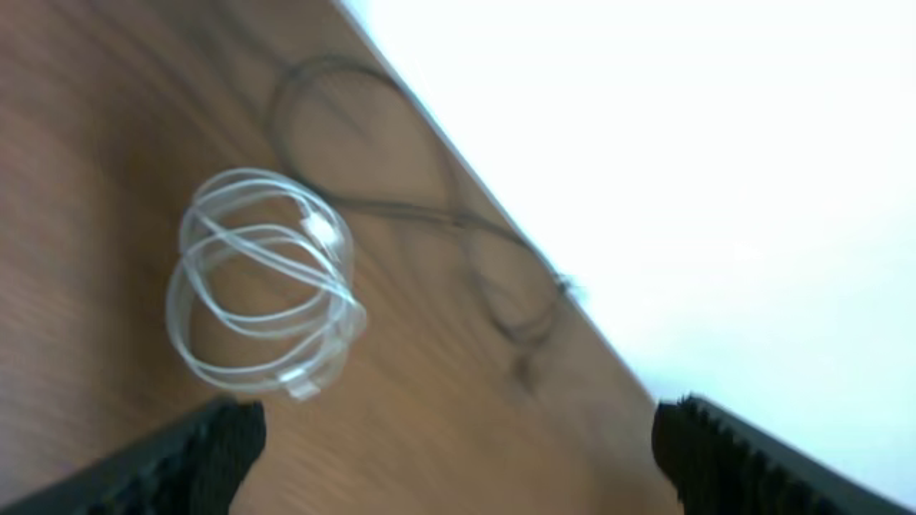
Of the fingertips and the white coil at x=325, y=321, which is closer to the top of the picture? the white coil at x=325, y=321
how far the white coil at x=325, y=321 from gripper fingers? 27.3cm
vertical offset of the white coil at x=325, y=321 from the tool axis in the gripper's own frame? 12.4cm down
